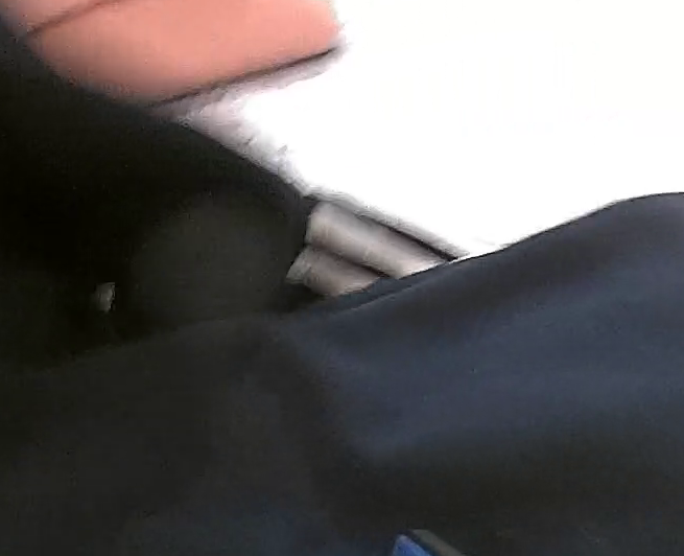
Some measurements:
<question>How far does the point at (370,83) sit from the white bed at (596,44), in inches? Format: JSON</question>
<answer>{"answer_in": 6.0}</answer>
<question>Give me the depth of the dark navy garment at (492,357). Report lengths in inches. Format: JSON</question>
<answer>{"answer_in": 9.3}</answer>
<question>Please verify whether the lens is less than 10 inches from the white bed at (596,44). Format: JSON</question>
<answer>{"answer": false}</answer>
